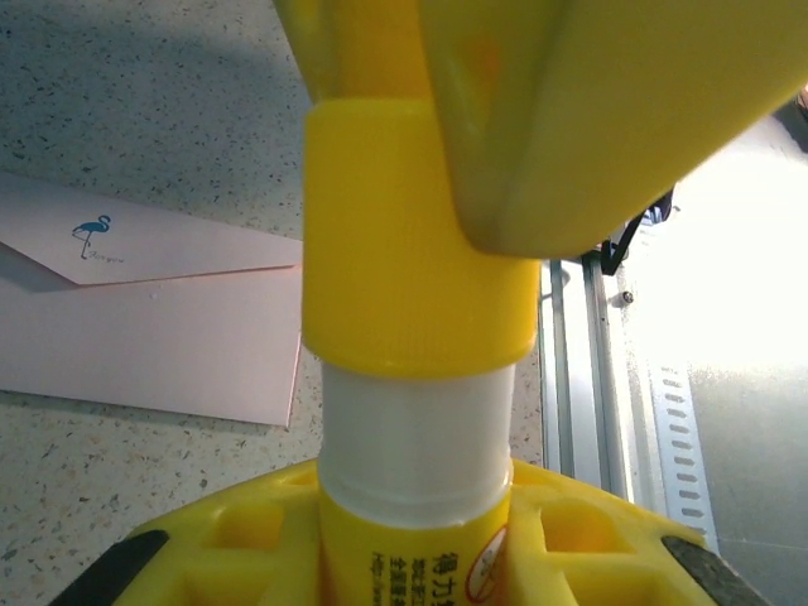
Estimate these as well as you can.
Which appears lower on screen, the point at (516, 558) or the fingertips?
the point at (516, 558)
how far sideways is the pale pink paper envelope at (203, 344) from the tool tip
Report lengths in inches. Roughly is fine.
left 4 in
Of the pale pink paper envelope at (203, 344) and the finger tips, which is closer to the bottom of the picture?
the finger tips
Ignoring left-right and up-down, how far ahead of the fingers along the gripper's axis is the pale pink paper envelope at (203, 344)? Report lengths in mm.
147 mm
